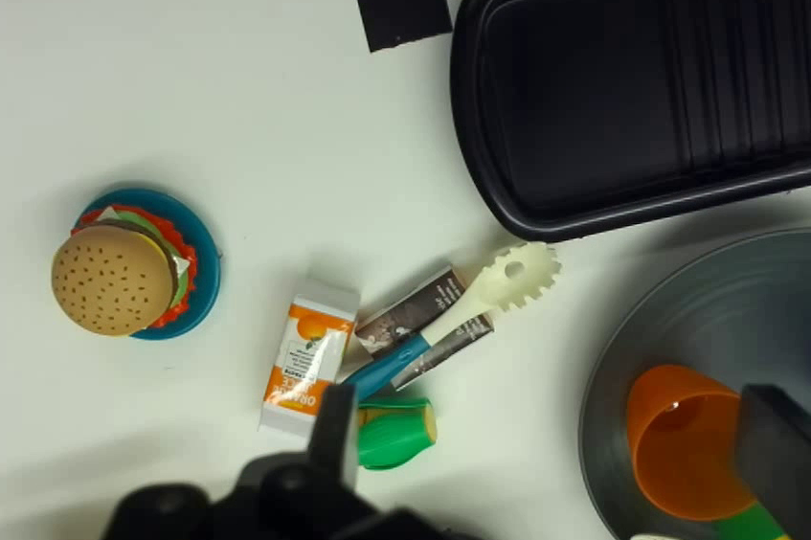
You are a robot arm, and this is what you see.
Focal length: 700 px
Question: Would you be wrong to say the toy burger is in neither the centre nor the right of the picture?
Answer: no

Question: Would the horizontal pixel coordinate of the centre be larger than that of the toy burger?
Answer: yes

